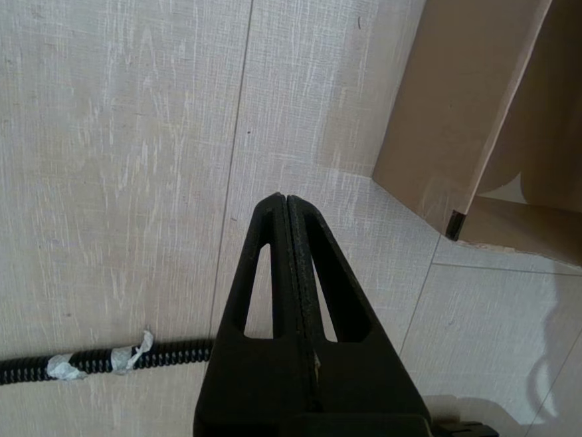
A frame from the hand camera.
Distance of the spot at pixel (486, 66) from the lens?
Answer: 26.0 centimeters.
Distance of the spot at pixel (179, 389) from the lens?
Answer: 42.5 centimeters.
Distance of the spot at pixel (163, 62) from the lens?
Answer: 31.3 centimeters.
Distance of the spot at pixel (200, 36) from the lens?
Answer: 31.2 centimeters.
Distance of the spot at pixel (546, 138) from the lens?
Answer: 39.2 centimeters.
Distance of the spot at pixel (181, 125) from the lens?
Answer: 33.2 centimeters.
